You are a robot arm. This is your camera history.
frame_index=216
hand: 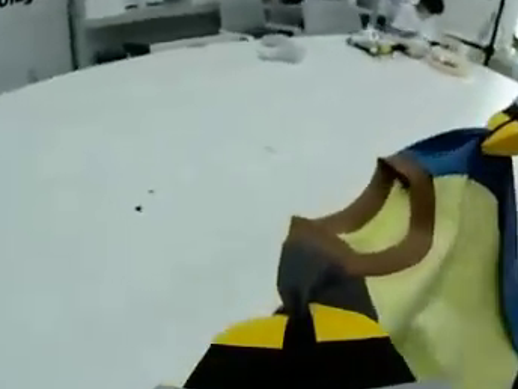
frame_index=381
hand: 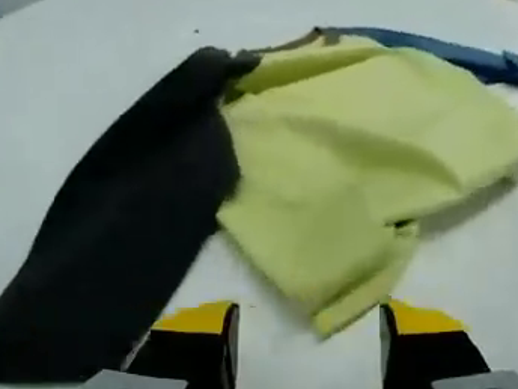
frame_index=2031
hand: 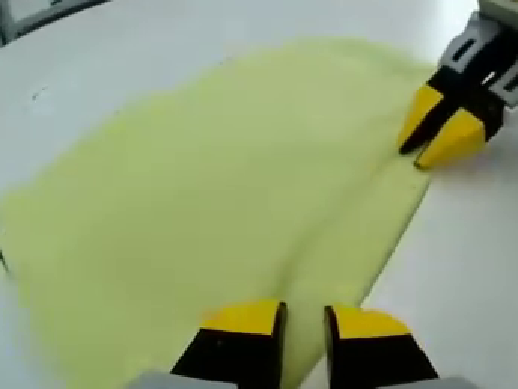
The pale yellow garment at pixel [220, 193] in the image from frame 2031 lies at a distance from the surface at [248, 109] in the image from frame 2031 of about 8.7 cm.
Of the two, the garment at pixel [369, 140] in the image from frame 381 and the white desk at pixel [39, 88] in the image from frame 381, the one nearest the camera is the garment.
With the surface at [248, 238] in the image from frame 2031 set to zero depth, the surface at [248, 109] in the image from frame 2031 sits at 7.8 cm.
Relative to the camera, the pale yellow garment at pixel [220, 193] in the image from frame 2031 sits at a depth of 17.3 cm.
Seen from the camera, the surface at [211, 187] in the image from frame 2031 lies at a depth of 17.6 cm.
